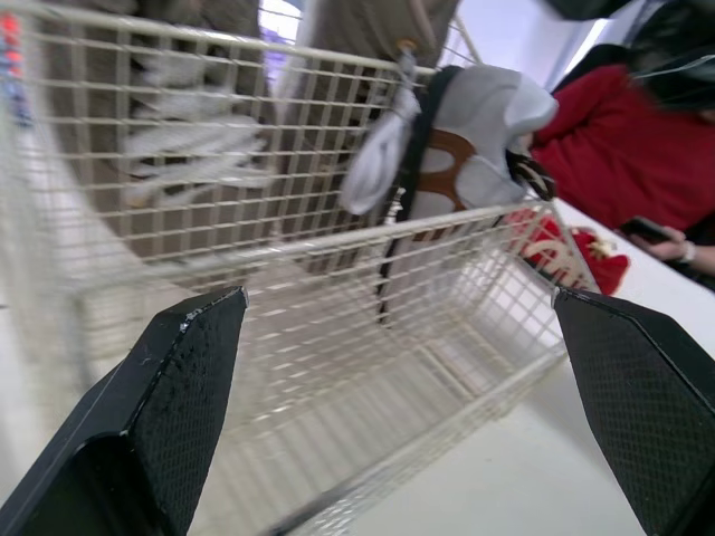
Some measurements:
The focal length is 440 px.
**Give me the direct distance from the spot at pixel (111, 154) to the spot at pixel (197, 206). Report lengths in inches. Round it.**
roughly 2 inches

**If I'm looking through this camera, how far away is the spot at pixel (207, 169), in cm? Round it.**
roughly 20 centimeters

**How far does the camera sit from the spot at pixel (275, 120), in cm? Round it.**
roughly 21 centimeters

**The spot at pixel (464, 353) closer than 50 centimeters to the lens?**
yes

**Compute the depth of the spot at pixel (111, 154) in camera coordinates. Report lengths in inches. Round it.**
roughly 7 inches

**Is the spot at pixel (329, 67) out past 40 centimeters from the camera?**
no

